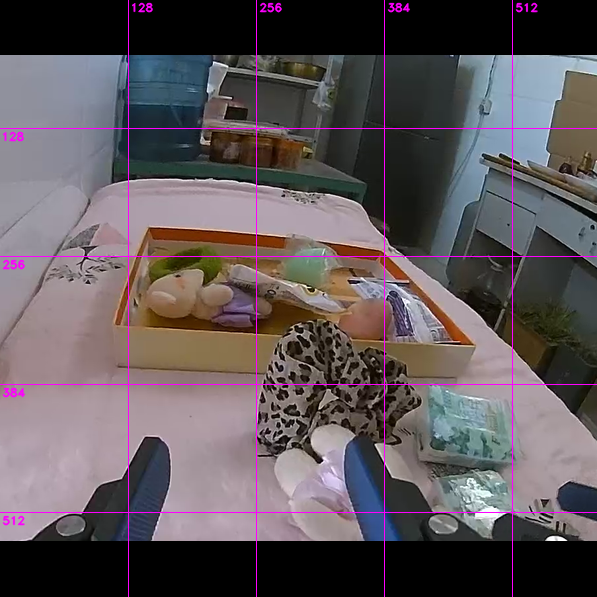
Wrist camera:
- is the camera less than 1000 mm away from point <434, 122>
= No
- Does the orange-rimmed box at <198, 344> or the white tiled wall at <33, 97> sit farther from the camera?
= white tiled wall
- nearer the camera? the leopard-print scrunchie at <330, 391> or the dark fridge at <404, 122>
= leopard-print scrunchie
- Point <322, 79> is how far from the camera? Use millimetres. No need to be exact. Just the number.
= 2119
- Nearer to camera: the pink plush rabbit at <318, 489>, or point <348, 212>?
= pink plush rabbit at <318, 489>
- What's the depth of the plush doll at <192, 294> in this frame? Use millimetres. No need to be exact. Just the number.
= 316
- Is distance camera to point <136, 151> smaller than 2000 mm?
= Yes
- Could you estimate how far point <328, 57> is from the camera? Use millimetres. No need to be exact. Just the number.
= 2157
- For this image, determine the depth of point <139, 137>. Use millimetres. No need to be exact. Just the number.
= 1118
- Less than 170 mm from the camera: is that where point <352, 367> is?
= No
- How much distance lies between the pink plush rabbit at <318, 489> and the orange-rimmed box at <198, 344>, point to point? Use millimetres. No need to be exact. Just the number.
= 136
